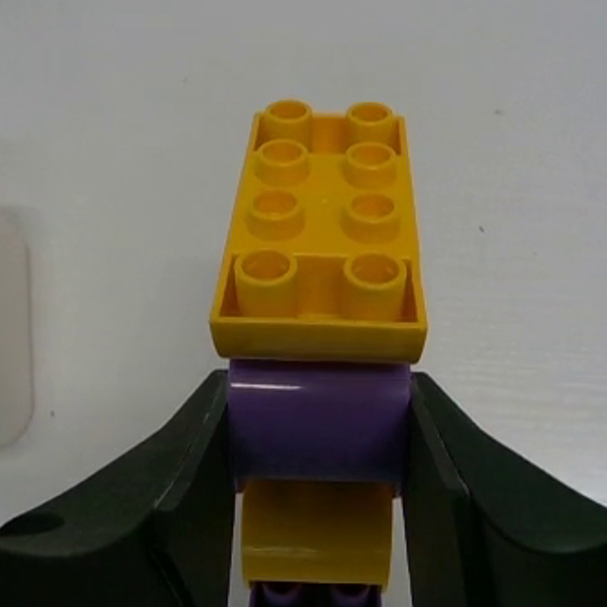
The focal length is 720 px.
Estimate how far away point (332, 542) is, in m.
0.138
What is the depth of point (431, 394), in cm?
12.8
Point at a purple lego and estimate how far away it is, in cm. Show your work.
Pixel: (308, 421)
Opposite edges: (231, 422), (406, 427)
Size in pixels = √((406 - 231)² + (427 - 422)²) = 175 px
Real size ≈ 2.9 cm
Distance = focal length × real size / size in pixels = 720 × 2.9 / 175 = 11.9 cm
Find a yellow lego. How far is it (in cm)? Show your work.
Pixel: (321, 263)
Opposite edges: (230, 227), (416, 234)
Size in pixels = √((416 - 230)² + (234 - 227)²) = 186 px
Real size ≈ 3.0 cm
Distance = focal length × real size / size in pixels = 720 × 3.0 / 186 = 11.6 cm
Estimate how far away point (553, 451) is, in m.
0.243
